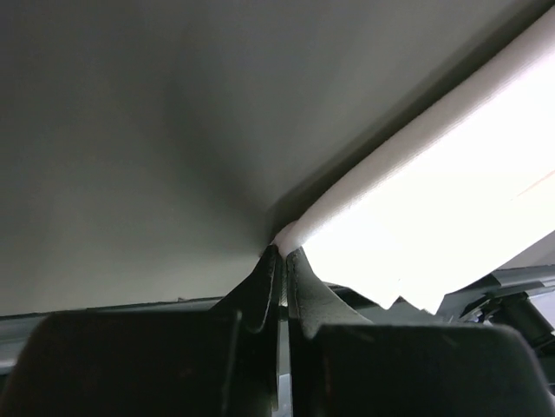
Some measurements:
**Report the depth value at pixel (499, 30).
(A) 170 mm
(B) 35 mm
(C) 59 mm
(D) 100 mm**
(D)

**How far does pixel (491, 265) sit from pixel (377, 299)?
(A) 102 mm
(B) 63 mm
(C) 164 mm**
(A)

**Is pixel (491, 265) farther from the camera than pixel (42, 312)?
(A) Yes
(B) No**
(A)

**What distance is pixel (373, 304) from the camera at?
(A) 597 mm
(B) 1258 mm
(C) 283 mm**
(C)

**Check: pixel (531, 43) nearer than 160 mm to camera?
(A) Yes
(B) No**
(A)

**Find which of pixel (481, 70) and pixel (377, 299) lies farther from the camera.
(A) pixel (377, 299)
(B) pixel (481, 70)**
(A)

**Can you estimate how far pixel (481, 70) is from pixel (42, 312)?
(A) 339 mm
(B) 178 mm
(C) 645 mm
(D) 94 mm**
(B)

